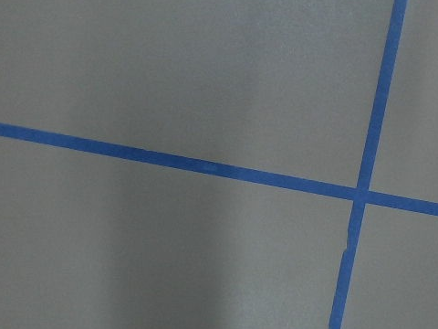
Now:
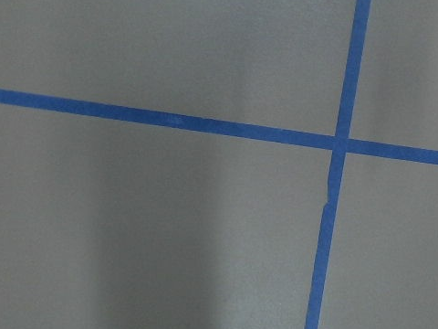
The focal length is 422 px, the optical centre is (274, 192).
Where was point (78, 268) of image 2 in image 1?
[111, 300]
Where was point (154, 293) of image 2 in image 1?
[181, 327]
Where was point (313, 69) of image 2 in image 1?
[339, 127]
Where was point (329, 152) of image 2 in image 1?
[350, 202]
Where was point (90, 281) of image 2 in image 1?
[122, 313]
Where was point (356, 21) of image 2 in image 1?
[379, 85]
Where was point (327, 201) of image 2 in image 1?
[346, 247]
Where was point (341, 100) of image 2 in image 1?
[363, 155]
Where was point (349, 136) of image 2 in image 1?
[370, 189]
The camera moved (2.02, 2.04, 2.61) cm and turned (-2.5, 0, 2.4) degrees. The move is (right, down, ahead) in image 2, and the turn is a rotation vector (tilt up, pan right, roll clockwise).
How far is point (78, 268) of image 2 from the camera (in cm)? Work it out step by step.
Match in image 1: (111, 300)
Lens distortion: small
Corrected for the turn = (111, 300) rotated by (2.5, 0, -2.4) degrees = (117, 287)
Disparity in x = 117 − 78 = 39 px
Pixels from centre = 117 − 274 = -157 px
Depth = (focal length × move right − pixels from centre × move ahead) ÷ disparity = (422 × 2.02 − (-157) × 2.61) ÷ 39 = (852.44 − (-409.77)) ÷ 39 = 1262.21 ÷ 39 = 32.4 cm
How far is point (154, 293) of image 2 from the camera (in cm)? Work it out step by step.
Match in image 1: (181, 327)
Lens distortion: small
Corrected for the turn = (181, 327) rotated by (2.5, 0, -2.4) degrees = (187, 311)
Disparity in x = 187 − 154 = 33 px
Pixels from centre = 187 − 274 = -87 px
Depth = (focal length × move right − pixels from centre × move ahead) ÷ disparity = (422 × 2.02 − (-87) × 2.61) ÷ 33 = (852.44 − (-227.07)) ÷ 33 = 1079.51 ÷ 33 = 32.7 cm
